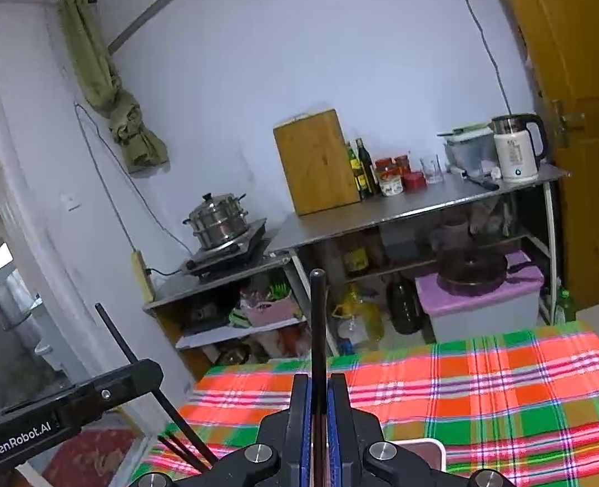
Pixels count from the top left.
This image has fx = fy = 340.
Of point (232, 17) and point (294, 364), the one sitting further away is point (232, 17).
The range from the camera to point (225, 141) is 1.65m.
Point (576, 200) appears at a camera distance of 1.06m.
Measured from the camera, the farther of point (313, 41) and point (582, 473) is point (313, 41).
The depth of point (33, 330) is 2.54m.
The distance from point (582, 473) to point (294, 364) is 0.51m.
